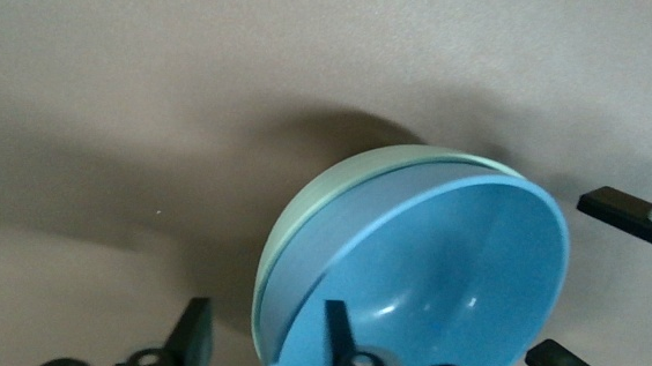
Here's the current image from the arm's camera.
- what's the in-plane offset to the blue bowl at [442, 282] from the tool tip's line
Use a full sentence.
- To aim the arm at the blue bowl at [442, 282], jog it 8.4 centimeters to the right and 0.1 centimeters up.
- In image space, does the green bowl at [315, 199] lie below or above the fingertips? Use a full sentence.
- The green bowl at [315, 199] appears above the fingertips in the picture.
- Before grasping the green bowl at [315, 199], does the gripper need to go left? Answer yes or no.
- No
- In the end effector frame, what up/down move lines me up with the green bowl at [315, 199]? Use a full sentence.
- In the wrist view, the vertical jog that puts the tool tip in line with the green bowl at [315, 199] is 5.2 centimeters up.
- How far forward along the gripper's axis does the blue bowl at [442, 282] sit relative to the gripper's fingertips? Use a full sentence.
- The gripper's remaining advance to be level with the blue bowl at [442, 282] is 6.0 centimeters.
